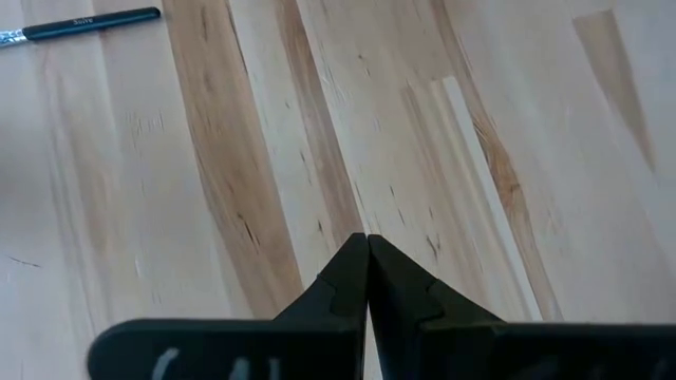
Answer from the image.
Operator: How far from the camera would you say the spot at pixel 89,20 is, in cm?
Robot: 22.1 cm
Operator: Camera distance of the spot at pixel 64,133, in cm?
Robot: 21.0 cm
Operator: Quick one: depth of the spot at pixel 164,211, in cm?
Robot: 20.3 cm
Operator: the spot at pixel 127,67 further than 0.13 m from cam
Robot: yes
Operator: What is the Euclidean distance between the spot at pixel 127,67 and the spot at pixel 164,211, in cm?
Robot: 10.0 cm
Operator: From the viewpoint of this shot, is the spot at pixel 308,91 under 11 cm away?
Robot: no
